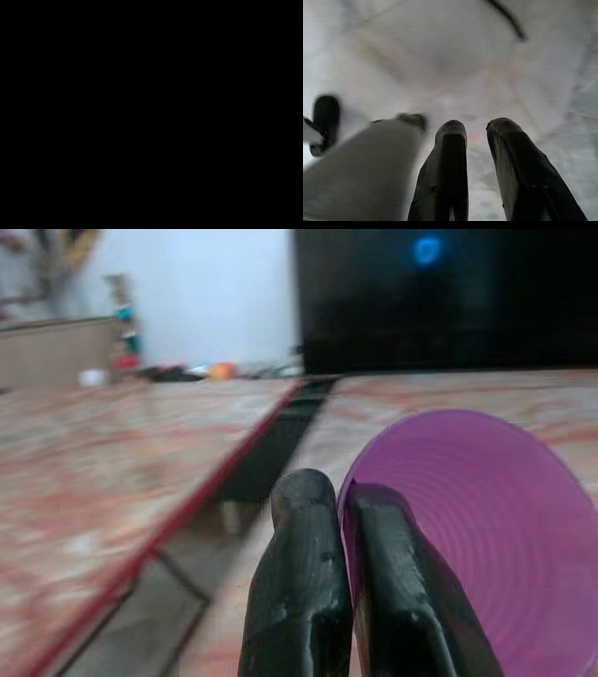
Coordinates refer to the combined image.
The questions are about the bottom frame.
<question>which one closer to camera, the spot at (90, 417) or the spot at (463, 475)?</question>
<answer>spot at (463, 475)</answer>
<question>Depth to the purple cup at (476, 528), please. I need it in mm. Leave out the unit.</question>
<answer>128</answer>
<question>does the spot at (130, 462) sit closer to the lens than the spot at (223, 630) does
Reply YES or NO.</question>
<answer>NO.</answer>
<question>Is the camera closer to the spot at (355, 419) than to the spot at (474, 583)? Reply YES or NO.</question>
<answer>NO.</answer>
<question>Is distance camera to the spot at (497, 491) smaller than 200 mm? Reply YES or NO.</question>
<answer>YES.</answer>
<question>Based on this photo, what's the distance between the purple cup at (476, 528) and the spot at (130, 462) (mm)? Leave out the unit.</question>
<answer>505</answer>
